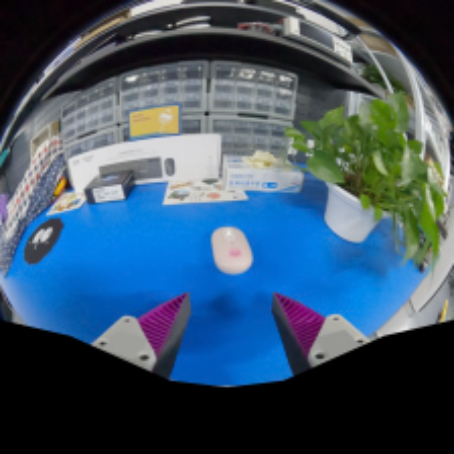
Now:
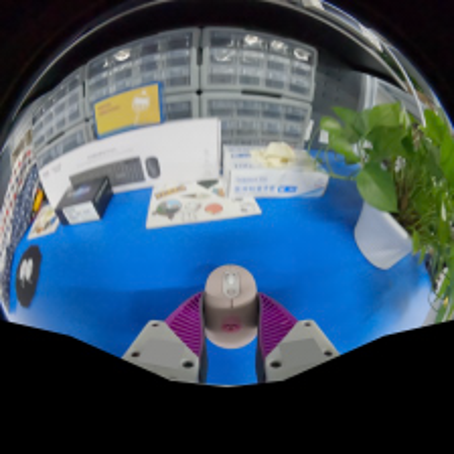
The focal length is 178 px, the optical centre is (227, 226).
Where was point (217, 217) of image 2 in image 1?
[216, 200]
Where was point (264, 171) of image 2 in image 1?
[251, 170]
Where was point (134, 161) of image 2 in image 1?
[156, 160]
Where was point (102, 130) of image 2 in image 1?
[134, 134]
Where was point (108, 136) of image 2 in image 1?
[137, 139]
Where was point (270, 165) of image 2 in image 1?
[256, 166]
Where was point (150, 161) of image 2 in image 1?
[168, 161]
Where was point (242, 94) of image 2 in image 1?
[238, 116]
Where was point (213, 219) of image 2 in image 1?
[213, 201]
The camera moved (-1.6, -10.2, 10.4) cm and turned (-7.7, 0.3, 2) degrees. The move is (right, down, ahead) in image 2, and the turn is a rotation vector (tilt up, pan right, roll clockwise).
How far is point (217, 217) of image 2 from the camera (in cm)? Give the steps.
Same point in image 1: (216, 200)
Lens distortion: small
Corrected for the turn = (216, 200) rotated by (7.7, -0.3, -2) degrees = (213, 175)
Parallax in y = 175 - 217 = -42 px
Pixels from centre = 175 - 226 = -51 px
Depth = (focal length × move down - pixels from centre × move ahead) / parallax = (178 × (-10.2) - (-51) × 10.4) / (-42) = (-1815.6 - (-530.4)) / (-42) = -1285.2 / (-42) = 30.6 cm
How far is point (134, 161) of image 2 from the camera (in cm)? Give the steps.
Same point in image 1: (156, 160)
Lens distortion: too large to triangulate
Depth ≈ 32.6 cm
